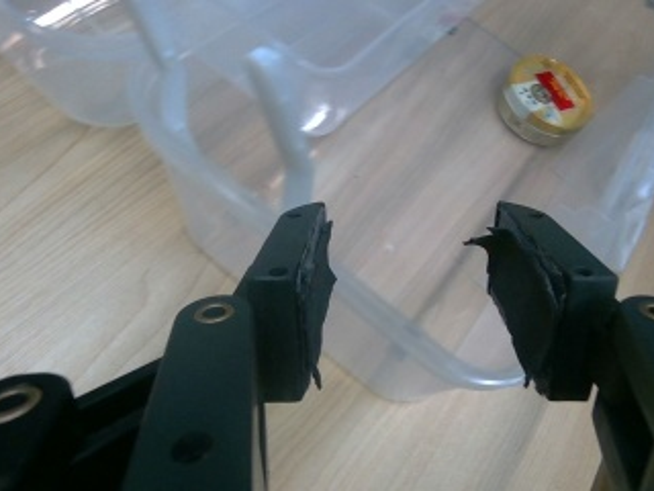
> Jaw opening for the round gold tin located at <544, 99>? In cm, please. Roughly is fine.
7
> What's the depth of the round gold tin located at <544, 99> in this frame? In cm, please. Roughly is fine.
32
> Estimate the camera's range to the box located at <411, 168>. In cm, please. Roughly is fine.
30
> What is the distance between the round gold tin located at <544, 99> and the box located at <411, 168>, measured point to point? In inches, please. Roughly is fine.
5
